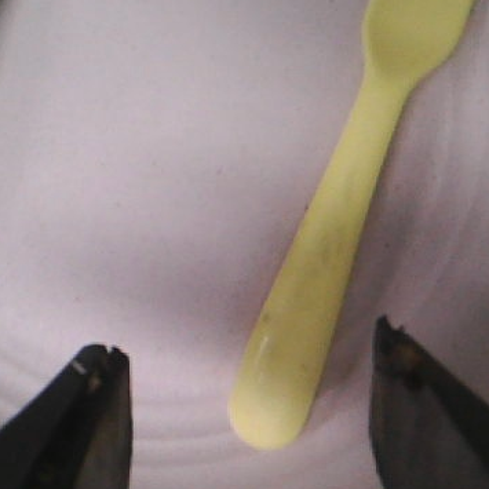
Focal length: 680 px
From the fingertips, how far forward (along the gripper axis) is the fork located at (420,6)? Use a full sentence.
Projected onto the approach axis, the distance from the fingertips to the fork located at (420,6) comes to 3.5 inches.

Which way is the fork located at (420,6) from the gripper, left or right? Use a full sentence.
The fork located at (420,6) is positioned to the gripper's right.

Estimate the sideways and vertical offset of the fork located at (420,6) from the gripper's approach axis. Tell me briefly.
Go 1.8 inches to the right and 2.2 inches up.

